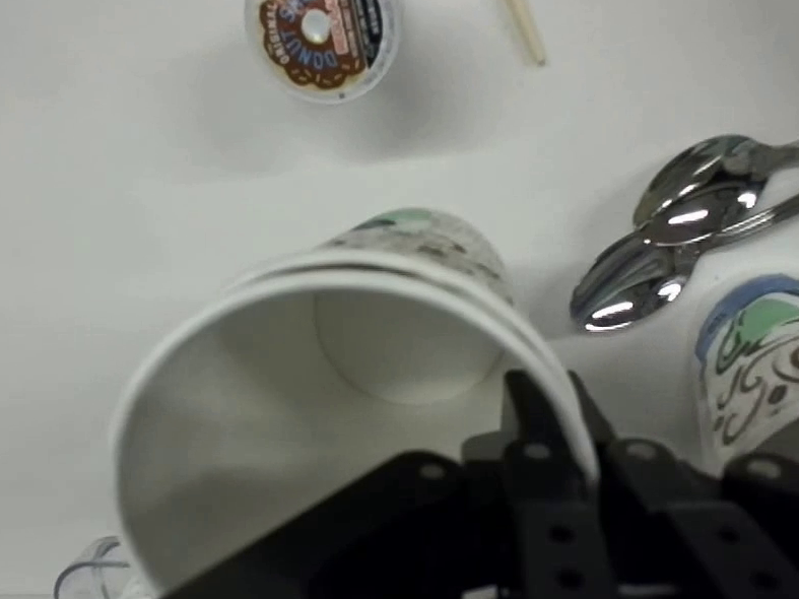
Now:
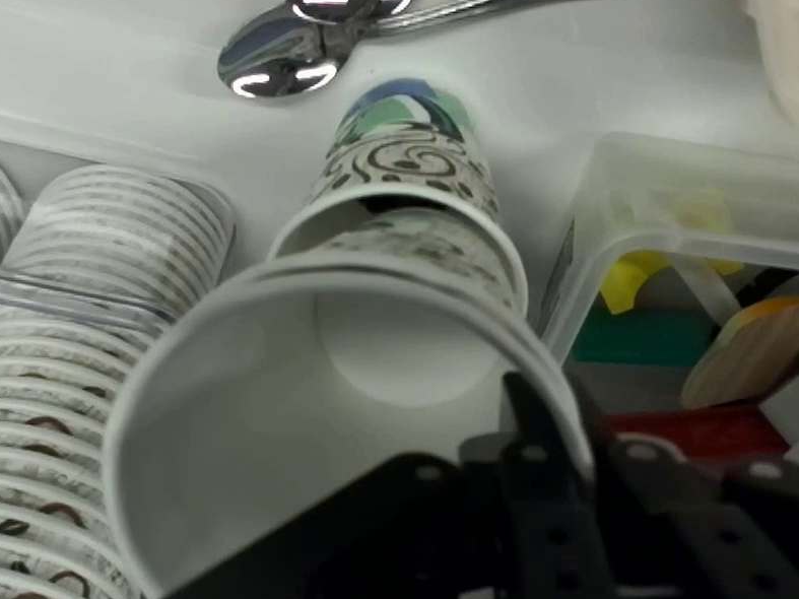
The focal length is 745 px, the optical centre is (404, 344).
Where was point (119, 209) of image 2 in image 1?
hidden
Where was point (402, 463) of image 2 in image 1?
on the gripper
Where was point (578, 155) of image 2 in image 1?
out of view
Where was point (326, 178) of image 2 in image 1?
[745, 394]
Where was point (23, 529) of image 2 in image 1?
out of view
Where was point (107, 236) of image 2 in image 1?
hidden
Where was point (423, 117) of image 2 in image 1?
out of view
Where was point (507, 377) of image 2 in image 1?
on the gripper
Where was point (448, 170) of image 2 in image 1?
out of view
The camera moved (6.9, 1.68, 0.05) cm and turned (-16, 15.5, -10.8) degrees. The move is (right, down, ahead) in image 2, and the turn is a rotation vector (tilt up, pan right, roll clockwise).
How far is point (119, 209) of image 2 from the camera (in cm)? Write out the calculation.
Same point in image 1: hidden, so can't triangulate
Depth by eye ≈ 32.0 cm
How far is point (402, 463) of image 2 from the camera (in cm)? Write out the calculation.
Same point in image 1: it moves with the camera, so can't triangulate
Depth by eye ≈ 12.1 cm
